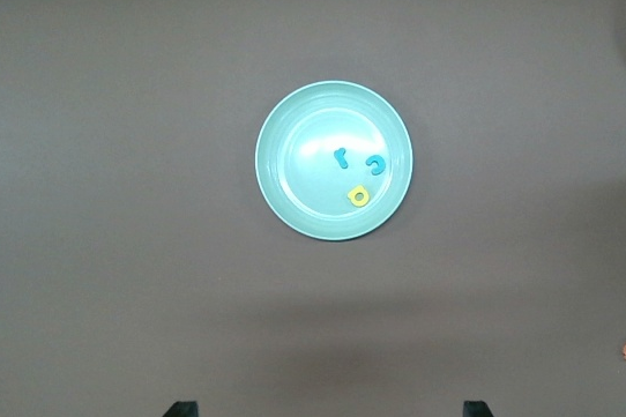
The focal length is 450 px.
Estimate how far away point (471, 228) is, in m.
0.59
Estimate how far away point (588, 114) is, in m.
0.58
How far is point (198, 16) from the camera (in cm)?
56.8
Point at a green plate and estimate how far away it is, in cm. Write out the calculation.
Location: (289, 190)
Endpoints: (334, 81), (334, 240)
Size in pixels = 240 - 81 = 159 px
True size ≈ 20.0 cm
Distance = focal length × true size / size in pixels = 450 × 20.0 / 159 = 56.6 cm
